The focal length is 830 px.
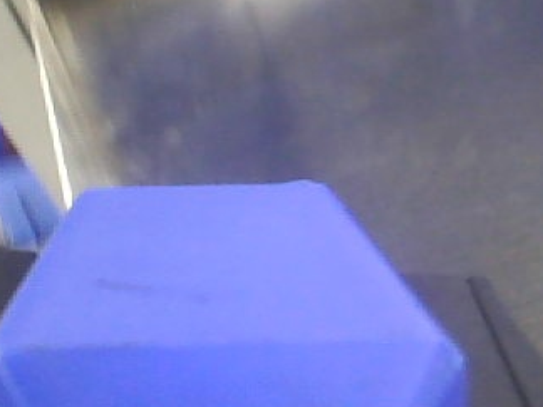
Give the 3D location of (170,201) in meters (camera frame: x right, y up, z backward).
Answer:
(-0.013, 0.000, -0.109)

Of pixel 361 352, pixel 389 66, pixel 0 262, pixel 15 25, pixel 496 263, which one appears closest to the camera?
pixel 361 352

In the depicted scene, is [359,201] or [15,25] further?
[15,25]

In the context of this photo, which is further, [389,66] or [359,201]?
[389,66]

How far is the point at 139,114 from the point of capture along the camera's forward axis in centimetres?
43.7

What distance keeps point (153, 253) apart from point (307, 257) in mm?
17

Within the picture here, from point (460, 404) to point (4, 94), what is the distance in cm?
50.6

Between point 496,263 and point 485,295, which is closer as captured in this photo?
point 485,295

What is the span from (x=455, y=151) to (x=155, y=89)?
0.523ft

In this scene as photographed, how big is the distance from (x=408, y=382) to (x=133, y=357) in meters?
0.023

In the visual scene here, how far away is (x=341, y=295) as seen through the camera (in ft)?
0.272

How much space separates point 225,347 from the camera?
0.073m

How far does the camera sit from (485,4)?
457mm

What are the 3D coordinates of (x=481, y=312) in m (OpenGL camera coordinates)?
(0.024, -0.012, -0.100)

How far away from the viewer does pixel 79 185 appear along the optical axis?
0.411 m

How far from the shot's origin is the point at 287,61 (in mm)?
447

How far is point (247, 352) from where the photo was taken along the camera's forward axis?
0.239 feet

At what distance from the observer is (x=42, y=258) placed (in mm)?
90

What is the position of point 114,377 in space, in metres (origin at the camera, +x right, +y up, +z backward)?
(-0.013, -0.015, -0.070)

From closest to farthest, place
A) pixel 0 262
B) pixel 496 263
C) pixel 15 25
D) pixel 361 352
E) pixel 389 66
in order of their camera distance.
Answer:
1. pixel 361 352
2. pixel 0 262
3. pixel 496 263
4. pixel 389 66
5. pixel 15 25

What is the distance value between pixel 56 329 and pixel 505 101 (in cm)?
37.9

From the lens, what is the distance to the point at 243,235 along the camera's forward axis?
98mm

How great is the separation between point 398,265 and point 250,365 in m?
0.316
